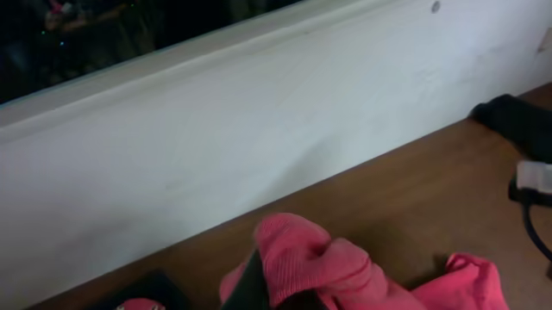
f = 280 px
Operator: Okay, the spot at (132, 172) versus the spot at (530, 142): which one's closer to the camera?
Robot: The closer one is the spot at (132, 172).
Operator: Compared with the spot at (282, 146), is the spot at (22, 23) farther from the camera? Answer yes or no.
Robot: No
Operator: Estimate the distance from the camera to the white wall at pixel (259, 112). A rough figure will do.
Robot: 484 millimeters.
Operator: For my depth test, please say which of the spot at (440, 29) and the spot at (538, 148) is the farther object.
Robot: I think the spot at (538, 148).
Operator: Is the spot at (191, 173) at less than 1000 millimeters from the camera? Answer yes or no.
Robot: Yes
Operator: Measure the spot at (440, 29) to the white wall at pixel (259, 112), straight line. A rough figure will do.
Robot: Looks like 367 millimeters.
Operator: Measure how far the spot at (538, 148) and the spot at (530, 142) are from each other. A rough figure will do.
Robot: My estimate is 21 millimeters.
